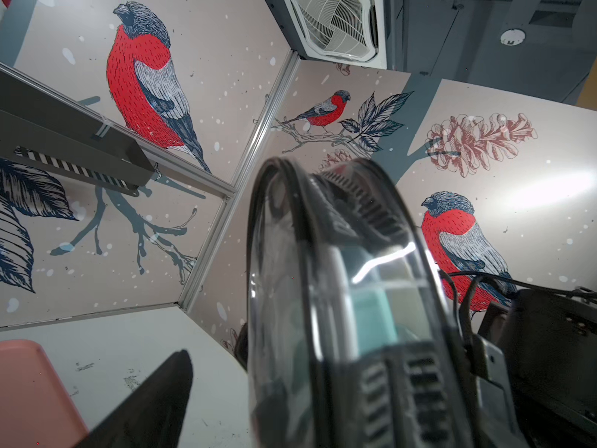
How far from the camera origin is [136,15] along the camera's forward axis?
51.0 centimetres

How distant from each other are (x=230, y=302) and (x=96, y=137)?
0.586 metres

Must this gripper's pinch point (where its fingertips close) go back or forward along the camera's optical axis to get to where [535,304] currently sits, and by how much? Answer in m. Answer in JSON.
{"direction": "forward", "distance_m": 0.064}

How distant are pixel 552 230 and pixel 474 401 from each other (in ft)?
2.435

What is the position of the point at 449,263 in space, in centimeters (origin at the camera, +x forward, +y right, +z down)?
(64.3, 38.2, 9.2)

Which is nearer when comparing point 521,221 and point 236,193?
point 521,221

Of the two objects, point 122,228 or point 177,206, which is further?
point 177,206

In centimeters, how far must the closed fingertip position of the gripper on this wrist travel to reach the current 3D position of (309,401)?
3.8

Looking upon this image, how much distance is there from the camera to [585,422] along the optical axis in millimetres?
128

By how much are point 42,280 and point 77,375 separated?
0.221 metres

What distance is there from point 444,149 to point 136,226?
85.7 cm

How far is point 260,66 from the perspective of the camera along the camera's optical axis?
0.827 metres

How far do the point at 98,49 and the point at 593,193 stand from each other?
107.7 cm

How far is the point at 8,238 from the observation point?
469 millimetres

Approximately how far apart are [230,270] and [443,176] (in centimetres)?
71.6

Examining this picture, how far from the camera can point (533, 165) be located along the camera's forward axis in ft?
1.992

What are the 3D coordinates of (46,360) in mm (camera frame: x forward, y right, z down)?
(444, -449, 226)

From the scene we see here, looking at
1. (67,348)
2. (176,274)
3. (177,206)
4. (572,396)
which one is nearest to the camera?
(572,396)

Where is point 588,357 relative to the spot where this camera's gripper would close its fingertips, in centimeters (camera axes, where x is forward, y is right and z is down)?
(4.0, 15.4, 1.7)

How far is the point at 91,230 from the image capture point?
58.7 cm

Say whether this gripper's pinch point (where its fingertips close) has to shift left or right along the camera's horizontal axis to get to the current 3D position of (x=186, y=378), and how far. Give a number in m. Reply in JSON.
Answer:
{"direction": "left", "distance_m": 0.039}

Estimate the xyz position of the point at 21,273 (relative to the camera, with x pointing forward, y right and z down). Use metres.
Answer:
(0.503, -0.561, 0.094)

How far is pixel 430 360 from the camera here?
0.201 ft

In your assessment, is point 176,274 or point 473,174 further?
point 176,274

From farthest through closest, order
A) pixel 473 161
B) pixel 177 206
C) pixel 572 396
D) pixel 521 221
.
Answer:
pixel 177 206 > pixel 473 161 > pixel 521 221 > pixel 572 396

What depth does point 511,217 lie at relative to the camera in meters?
0.610

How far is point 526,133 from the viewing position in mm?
619
